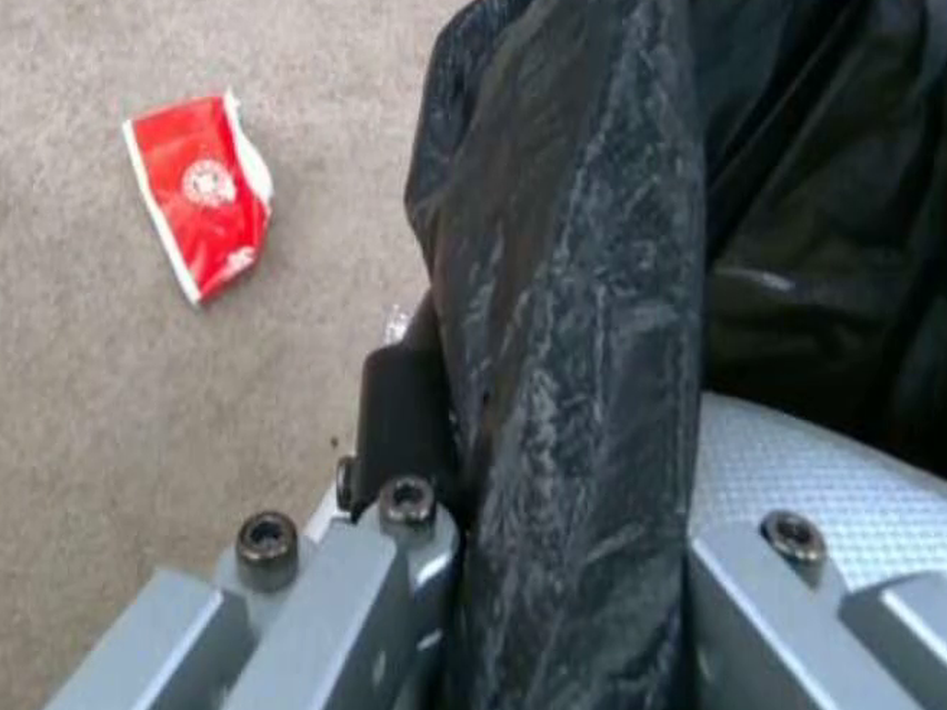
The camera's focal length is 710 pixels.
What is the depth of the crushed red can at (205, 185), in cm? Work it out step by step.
Real span ≈ 15.0 cm
Endpoints: (171, 105), (243, 272)
Apparent span = √((243 - 171)² + (272 - 105)²) = 182 px
Distance = focal length · real span / apparent span = 710 · 15.0 / 182 = 58.5 cm
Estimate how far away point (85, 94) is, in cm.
65.1
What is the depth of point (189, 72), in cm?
70.7
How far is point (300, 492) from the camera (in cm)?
50.3
